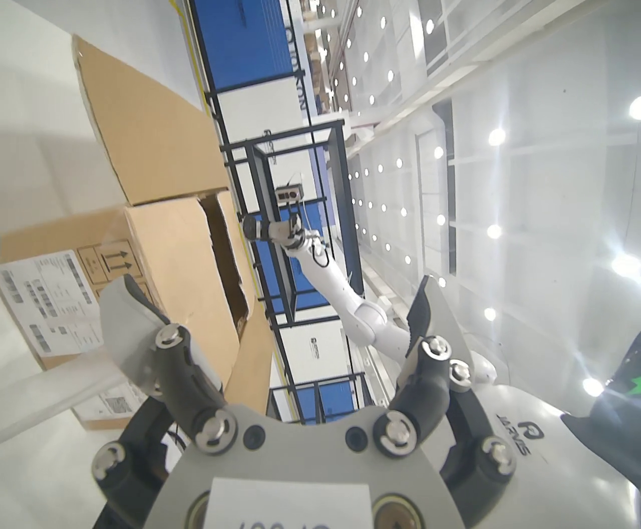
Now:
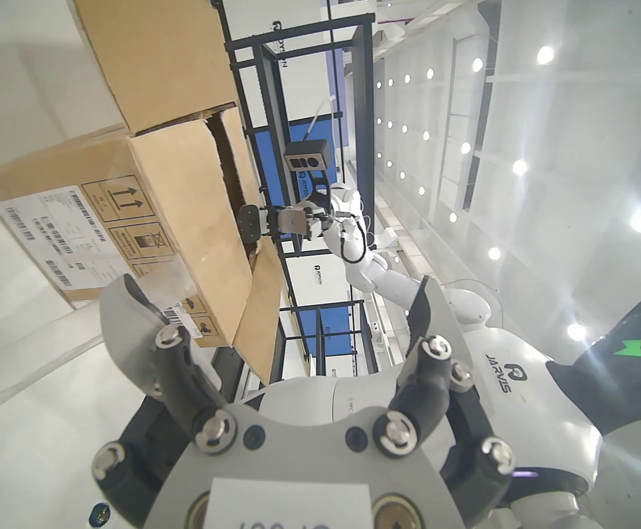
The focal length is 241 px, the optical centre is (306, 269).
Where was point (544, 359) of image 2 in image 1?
[558, 413]
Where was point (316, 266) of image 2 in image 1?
[313, 339]
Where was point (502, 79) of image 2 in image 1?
[462, 161]
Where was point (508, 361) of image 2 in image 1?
[521, 420]
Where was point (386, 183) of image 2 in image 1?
[374, 255]
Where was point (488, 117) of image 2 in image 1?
[455, 193]
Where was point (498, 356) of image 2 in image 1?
[509, 415]
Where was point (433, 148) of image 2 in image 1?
[412, 222]
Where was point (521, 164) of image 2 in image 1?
[495, 229]
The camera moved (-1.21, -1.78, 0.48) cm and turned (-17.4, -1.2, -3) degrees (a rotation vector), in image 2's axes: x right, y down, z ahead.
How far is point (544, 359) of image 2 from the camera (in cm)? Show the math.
Same point in image 1: (558, 413)
Lens distortion: too large to triangulate
Depth by eye: about 41.8 cm
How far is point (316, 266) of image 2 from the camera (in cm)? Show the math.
Same point in image 1: (313, 339)
Lens distortion: small
With the camera's turn undone = (313, 339) rotated by (17.4, 1.2, 3) degrees = (316, 264)
Shift in y = 264 - 266 = -2 px, too small to triangulate
Depth by eye: about 376.4 cm
